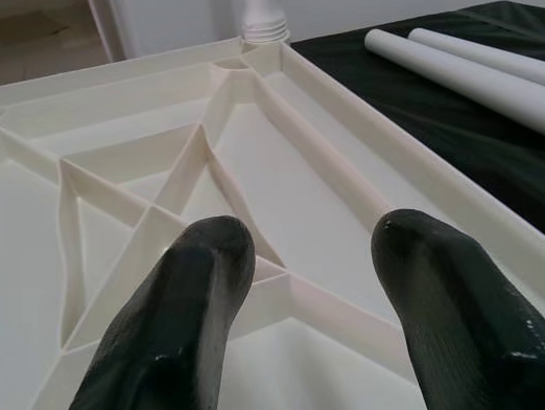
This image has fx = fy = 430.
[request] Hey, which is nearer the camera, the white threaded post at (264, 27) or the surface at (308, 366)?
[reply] the surface at (308, 366)
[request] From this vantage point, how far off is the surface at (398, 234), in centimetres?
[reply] approx. 9 centimetres
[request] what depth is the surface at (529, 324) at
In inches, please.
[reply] approx. 2 inches
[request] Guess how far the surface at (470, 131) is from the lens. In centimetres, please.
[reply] approx. 34 centimetres
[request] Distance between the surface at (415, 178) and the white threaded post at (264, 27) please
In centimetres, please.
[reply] approx. 25 centimetres
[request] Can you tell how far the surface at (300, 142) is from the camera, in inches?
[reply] approx. 12 inches
